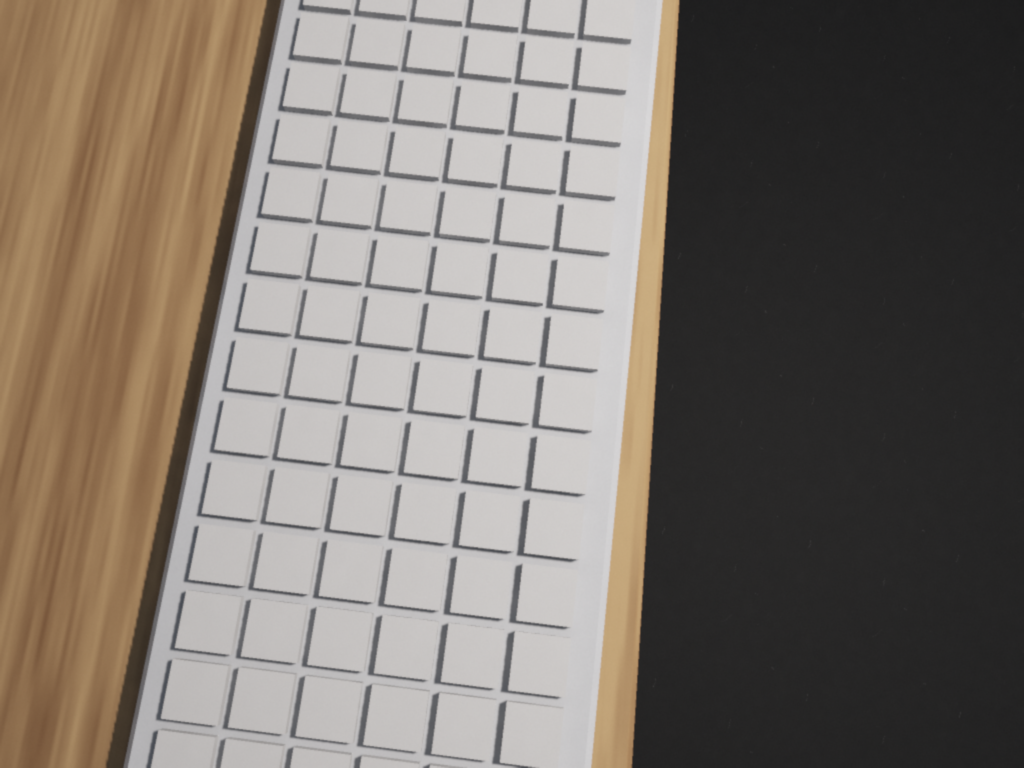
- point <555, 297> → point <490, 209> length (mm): 36
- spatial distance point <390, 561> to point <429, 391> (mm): 51
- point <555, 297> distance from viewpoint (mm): 266
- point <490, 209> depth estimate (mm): 272
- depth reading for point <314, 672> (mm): 244
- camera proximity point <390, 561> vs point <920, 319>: point <390, 561>
